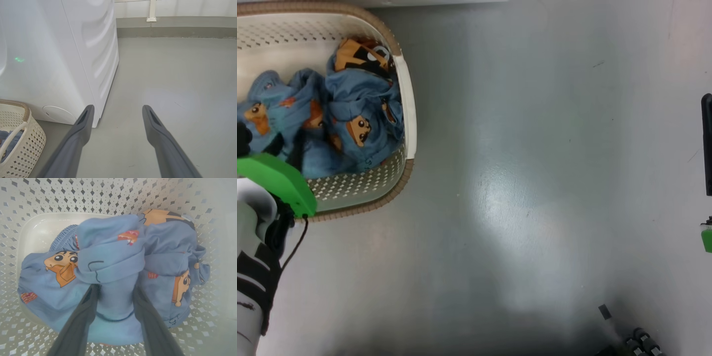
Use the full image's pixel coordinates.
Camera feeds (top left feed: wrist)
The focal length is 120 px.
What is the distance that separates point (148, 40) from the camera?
2.809 feet

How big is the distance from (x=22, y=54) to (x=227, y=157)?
1.765 ft

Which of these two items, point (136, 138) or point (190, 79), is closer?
point (136, 138)

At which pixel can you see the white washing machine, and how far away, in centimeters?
[50,62], 21.4 centimeters

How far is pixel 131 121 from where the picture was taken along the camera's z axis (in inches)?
16.75

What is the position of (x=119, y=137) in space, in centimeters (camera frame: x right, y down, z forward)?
(0.3, 15.4, 38.7)

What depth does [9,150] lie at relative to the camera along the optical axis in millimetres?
280

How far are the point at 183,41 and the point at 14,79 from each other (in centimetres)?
89.4

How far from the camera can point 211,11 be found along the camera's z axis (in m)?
0.89

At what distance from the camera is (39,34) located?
179mm

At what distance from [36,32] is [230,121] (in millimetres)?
561

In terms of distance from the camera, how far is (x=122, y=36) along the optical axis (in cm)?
89.8

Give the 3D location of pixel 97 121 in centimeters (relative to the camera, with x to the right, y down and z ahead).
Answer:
(-6.8, 10.5, 39.4)

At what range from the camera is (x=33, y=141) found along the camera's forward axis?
32.3cm

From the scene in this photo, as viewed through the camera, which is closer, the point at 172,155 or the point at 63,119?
the point at 172,155

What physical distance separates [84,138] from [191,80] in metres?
0.58

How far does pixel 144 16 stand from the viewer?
3.070 feet

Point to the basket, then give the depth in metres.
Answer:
(28, 138), 0.302 metres

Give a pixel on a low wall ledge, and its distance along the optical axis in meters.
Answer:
[190, 27], 0.791 meters

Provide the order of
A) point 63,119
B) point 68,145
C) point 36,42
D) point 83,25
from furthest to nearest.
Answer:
point 63,119 → point 83,25 → point 36,42 → point 68,145
